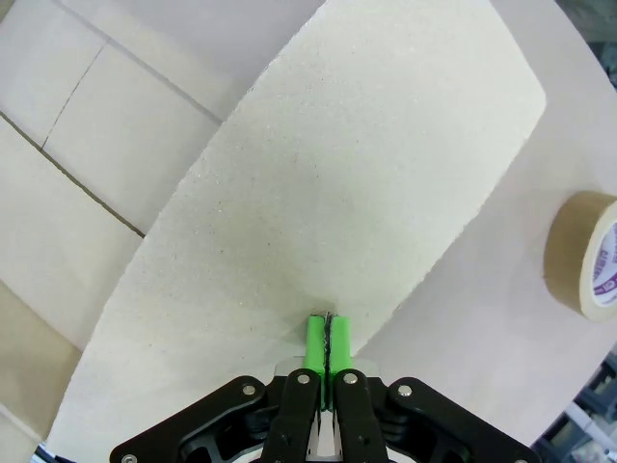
Tell me the distance from the viewpoint to the tape located at (587, 255). (in centimeters) Reply in plain English.
=> 21 centimeters from the camera.
What's the camera's distance to the surface at (601, 204), in centimeters? Reply in plain English.
=> Looks like 22 centimeters.
what is distance between the surface at (134, 293) and the tape located at (587, 255)
(in centimeters) Reply in plain English.
=> Estimated: 30 centimeters.
Okay, the surface at (545, 270) versus the surface at (229, 323): which one's closer to the camera? Reply in plain English.
=> The closer one is the surface at (229, 323).
